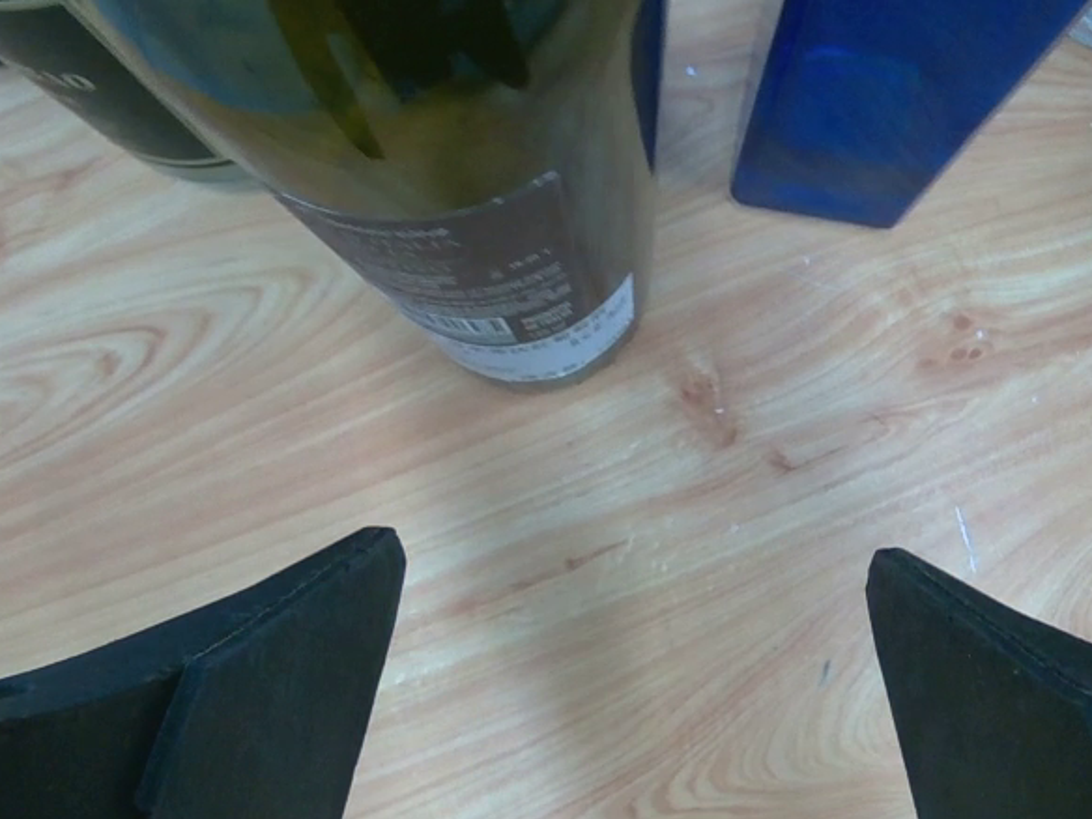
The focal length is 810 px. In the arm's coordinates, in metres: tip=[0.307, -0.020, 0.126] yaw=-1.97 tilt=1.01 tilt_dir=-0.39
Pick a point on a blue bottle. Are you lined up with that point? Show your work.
Blue bottle: at (889, 75)
Spot straight below the gripper: (642, 562)
Offset right in the image ≈ 0.057 m
Offset up in the image ≈ 0.113 m
Image right, in the arm's axes = (cos(yaw), sin(yaw)) = (cos(-1.97), sin(-1.97)) = (-0.389, -0.921)
Image up, in the arm's axes = (-sin(yaw), cos(yaw)) = (0.921, -0.389)
Move = offset right × image right + offset up × image up = 0.057 × (-0.389, -0.921) + 0.113 × (0.921, -0.389) = (0.082, -0.096) m
New position = tip + move = (0.307, -0.020) + (0.082, -0.096) = (0.389, -0.116) m
Length of the move = √(0.082² + (-0.096)²) = 0.126 m
Lined up (within 0.02 m)? 0.126 ≥ 0.02, so no
